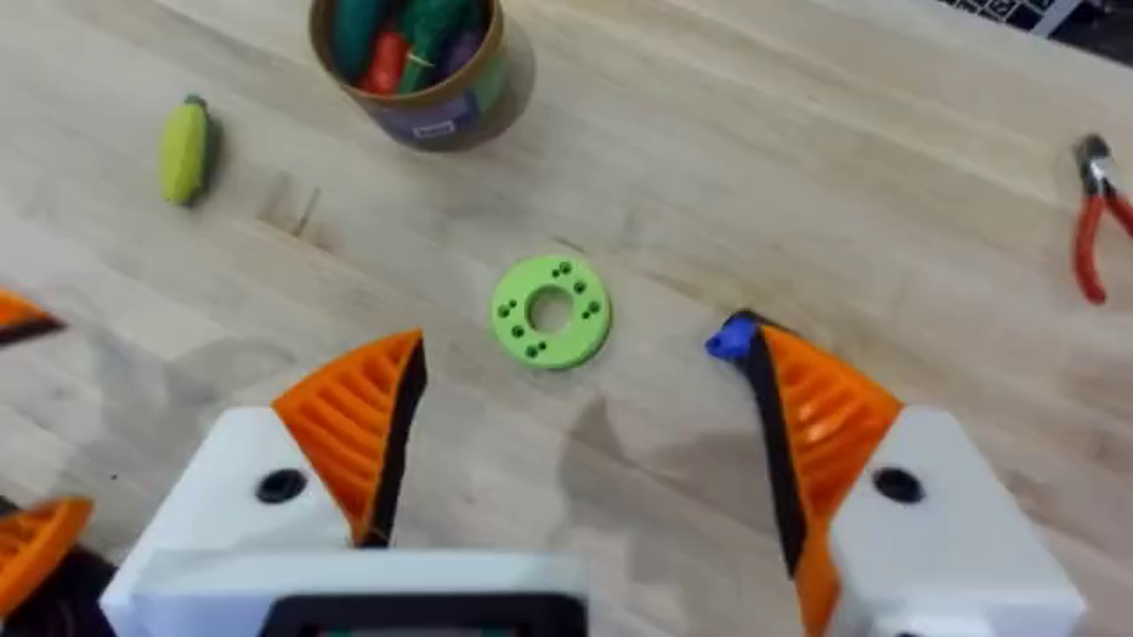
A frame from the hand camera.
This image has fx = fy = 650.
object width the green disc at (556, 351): 8.9 centimetres
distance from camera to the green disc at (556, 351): 47.9 centimetres
